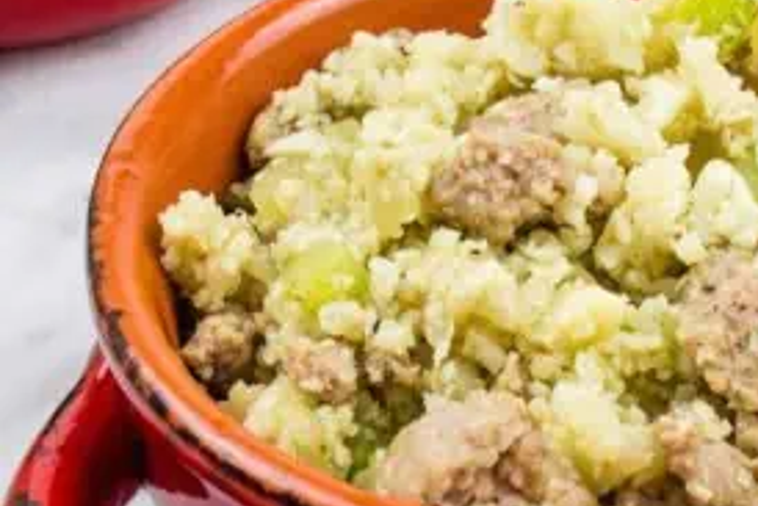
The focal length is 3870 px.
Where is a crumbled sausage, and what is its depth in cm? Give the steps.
Pixel: (485, 465)
Opposite edges: (391, 443), (590, 493)
Size in the image = sqrt((590 - 391)^2 + (493 - 443)^2) = 205 px
Physical size: about 2.6 cm
Distance from the camera = focal length * physical size / size in the image = 3870 * 2.6 / 205 = 49.1 cm
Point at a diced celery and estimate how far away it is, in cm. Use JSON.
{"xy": [717, 9], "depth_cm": 54.9}
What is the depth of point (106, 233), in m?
0.519
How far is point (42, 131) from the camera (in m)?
0.666
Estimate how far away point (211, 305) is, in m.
0.527
